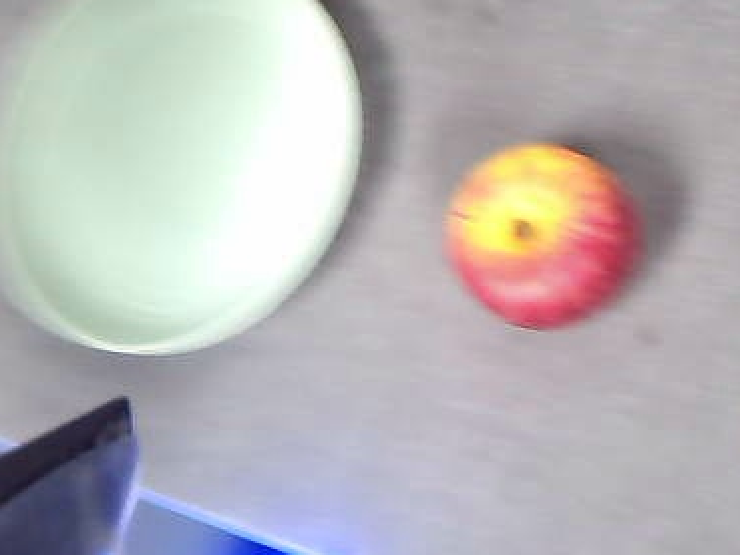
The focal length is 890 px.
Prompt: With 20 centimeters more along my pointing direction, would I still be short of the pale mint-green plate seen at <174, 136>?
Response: Yep

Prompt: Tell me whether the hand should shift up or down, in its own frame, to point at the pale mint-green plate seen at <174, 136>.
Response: Down

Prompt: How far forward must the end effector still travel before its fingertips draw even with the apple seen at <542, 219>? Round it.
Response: Approximately 19 centimeters

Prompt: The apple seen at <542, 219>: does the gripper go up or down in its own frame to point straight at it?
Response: Down

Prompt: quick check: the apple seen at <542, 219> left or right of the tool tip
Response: Right

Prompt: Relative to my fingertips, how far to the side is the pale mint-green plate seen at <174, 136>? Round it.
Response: Left by 14 centimeters

